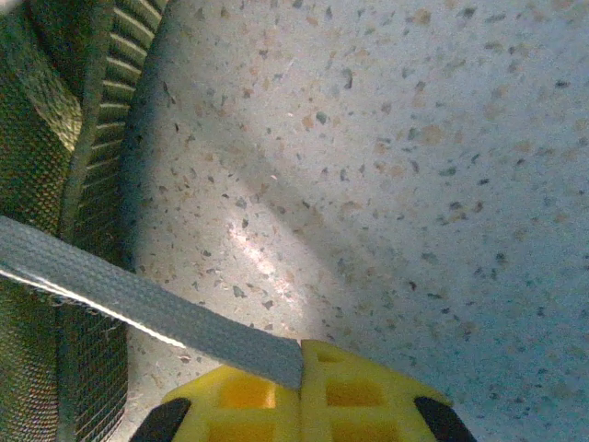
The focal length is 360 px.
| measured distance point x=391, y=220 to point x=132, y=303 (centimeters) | 6.0 |
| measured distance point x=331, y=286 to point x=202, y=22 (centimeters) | 7.7 |
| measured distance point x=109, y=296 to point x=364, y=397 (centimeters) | 5.3 |
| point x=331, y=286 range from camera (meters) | 0.096 |
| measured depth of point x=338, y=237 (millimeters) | 93 |
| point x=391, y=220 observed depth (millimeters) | 87 |
